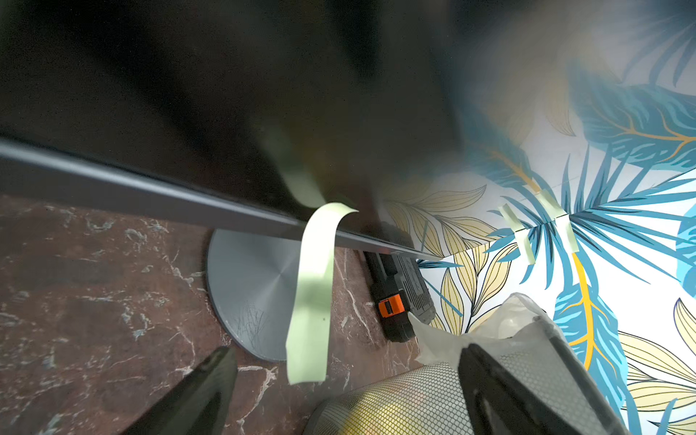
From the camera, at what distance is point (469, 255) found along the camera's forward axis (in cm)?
74.2

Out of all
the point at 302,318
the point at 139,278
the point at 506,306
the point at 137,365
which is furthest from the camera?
the point at 506,306

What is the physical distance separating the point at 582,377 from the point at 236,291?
0.961 ft

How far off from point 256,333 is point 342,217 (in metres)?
0.210

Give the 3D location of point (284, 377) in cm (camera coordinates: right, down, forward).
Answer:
(-7.4, 17.6, 28.4)

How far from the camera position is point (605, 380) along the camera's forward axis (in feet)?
1.828

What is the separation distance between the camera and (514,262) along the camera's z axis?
2.240 ft

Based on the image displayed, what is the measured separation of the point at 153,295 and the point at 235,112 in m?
0.231

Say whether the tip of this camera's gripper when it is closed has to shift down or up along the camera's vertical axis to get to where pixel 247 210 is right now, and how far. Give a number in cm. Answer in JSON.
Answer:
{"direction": "up", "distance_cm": 5.3}

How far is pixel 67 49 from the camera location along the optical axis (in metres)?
0.033

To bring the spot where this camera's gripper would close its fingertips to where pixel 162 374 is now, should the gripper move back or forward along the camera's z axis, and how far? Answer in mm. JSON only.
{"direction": "forward", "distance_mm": 96}

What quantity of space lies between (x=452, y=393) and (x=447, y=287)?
23.46 inches

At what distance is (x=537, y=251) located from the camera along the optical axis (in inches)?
26.09

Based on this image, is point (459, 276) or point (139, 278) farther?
point (459, 276)

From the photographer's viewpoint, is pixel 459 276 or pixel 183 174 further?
pixel 459 276

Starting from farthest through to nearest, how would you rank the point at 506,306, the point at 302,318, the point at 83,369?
the point at 506,306 → the point at 83,369 → the point at 302,318

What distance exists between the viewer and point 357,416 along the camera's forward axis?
256 mm

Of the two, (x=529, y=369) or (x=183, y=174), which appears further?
(x=529, y=369)

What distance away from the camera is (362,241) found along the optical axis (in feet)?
0.549

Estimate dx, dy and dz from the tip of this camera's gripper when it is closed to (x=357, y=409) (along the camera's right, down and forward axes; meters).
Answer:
(0.011, 0.144, 0.167)

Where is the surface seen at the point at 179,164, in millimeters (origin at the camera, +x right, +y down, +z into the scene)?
(-39, -11, 57)

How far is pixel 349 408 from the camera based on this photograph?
0.887 feet

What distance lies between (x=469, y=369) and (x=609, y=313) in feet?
2.531

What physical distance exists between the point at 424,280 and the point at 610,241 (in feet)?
1.513

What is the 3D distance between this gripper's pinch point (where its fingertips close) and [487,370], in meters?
0.048

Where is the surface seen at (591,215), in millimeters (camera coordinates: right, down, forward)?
(625, -4, 623)

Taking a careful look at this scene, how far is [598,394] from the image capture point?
146mm
